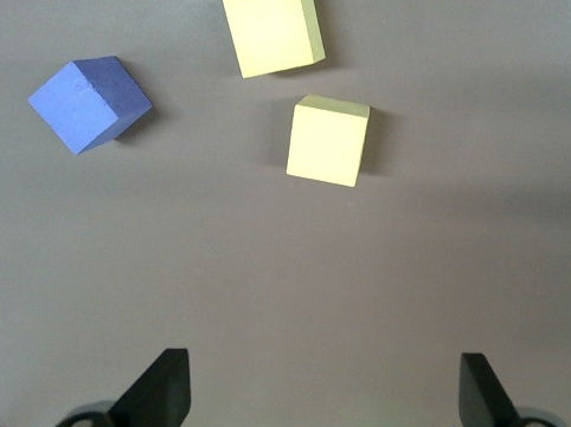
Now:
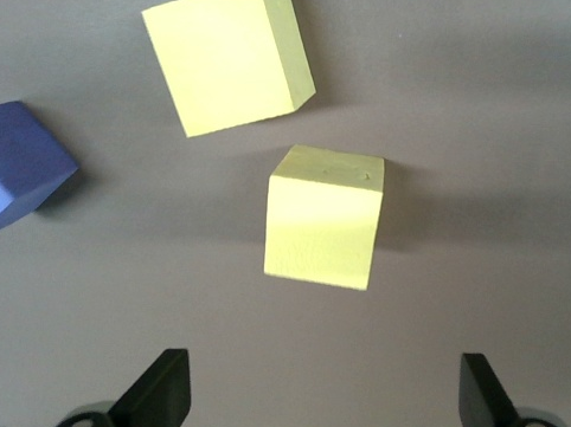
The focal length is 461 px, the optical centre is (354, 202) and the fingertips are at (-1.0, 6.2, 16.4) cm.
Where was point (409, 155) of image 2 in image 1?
[386, 105]
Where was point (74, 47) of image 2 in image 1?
[158, 20]
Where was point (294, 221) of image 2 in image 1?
[309, 137]
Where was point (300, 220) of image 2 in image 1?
[313, 136]
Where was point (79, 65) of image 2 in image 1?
[161, 32]
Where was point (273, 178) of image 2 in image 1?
[297, 106]
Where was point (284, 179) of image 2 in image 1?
[304, 107]
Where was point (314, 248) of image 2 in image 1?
[321, 158]
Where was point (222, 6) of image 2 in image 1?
out of view
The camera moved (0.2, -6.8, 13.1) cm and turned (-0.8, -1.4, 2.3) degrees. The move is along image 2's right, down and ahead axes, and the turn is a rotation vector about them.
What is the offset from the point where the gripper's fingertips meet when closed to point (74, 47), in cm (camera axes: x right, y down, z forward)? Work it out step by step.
In image 1: (158, 20)
Lens distortion: small
Without the rotation = (158, 20) rotated by (0.8, 1.4, -2.3) degrees = (163, 22)
Shift in x = 163 - 74 = 89 px
Pixels from centre = 163 - 354 = -191 px
Depth = (focal length × move right - pixels from centre × move ahead) / shift = (461 × 0.2 - (-191) × 13.1) / 89 = (92.2 - (-2502.1)) / 89 = 2594.3 / 89 = 29.1 cm
Right of the camera ≈ -17.9 cm
Down from the camera ≈ -9.9 cm
From the fingertips = (right, down, depth) - fingertips = (-17.9, -9.9, 29.1) - (-1.0, 6.2, 16.4) = (-16.9, -16.1, 12.7) cm
If I closed now, would that point be between the fingertips? no
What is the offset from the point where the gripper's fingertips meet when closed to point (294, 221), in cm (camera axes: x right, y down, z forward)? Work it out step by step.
In image 1: (309, 137)
Lens distortion: small
Without the rotation = (309, 137) rotated by (0.8, 1.4, -2.3) degrees = (318, 132)
Shift in y = 132 - 221 = -89 px
Pixels from centre = 132 - 202 = -70 px
Depth = (focal length × move down - pixels from centre × move ahead) / shift = (461 × (-6.8) - (-70) × 13.1) / (-89) = (-3134.8 - (-917)) / (-89) = -2217.8 / (-89) = 24.9 cm
Right of the camera = (x - centre x) × depth / focal length = (294 - 354) × 24.9 / 461 = -3.2 cm
Down from the camera = (y - centre y) × depth / focal length = (221 - 202) × 24.9 / 461 = 1.0 cm
From the fingertips = (right, down, depth) - fingertips = (-3.2, 1.0, 24.9) - (-1.0, 6.2, 16.4) = (-2.2, -5.2, 8.5) cm
If I closed now, would that point be between the fingertips? no
